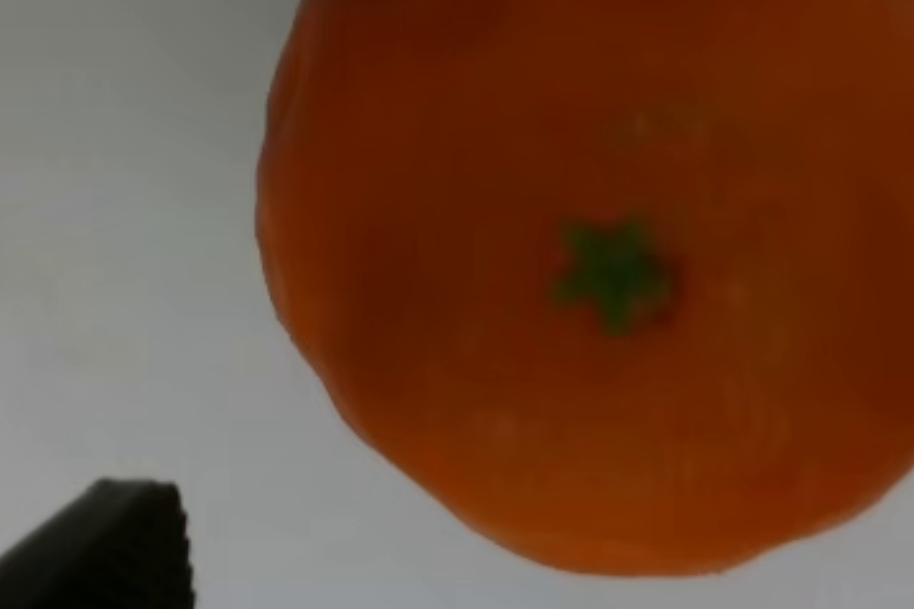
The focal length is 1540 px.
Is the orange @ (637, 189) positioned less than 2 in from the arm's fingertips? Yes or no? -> yes
